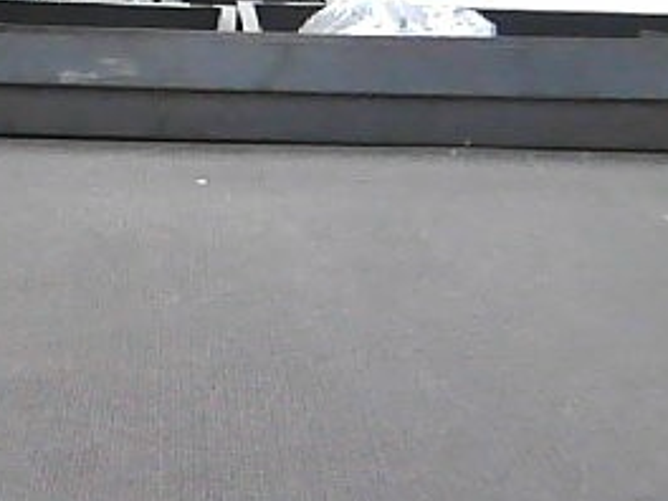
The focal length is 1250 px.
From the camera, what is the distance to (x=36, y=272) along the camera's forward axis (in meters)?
0.65

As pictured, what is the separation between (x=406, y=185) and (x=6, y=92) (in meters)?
0.32

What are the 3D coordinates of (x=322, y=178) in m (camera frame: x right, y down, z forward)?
(-0.008, -0.049, 0.865)

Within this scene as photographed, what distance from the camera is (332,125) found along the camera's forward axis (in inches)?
38.48

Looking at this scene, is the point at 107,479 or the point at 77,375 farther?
the point at 77,375

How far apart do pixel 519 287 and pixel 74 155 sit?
368mm

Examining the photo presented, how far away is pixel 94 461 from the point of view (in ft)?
1.50

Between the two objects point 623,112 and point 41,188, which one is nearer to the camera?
point 41,188

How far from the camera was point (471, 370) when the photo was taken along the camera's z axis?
566mm

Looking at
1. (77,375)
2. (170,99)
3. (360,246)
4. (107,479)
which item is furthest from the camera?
(170,99)

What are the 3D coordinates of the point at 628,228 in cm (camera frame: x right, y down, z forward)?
(17.8, -1.2, 78.8)

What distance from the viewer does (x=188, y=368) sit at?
0.55 meters

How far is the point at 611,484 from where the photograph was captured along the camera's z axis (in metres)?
0.47

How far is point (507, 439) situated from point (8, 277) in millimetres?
279

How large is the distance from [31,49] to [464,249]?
15.52 inches

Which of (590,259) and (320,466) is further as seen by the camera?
(590,259)

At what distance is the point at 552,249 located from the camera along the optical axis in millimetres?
741

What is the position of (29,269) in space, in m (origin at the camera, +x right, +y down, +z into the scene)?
(-0.161, 0.010, 0.652)

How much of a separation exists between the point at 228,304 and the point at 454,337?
0.11 meters

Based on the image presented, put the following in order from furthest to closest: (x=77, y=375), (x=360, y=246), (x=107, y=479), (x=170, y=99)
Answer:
(x=170, y=99)
(x=360, y=246)
(x=77, y=375)
(x=107, y=479)

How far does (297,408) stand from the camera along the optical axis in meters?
0.52

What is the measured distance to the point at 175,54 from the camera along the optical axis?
3.123 ft

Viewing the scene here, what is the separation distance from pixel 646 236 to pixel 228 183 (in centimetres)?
26.6
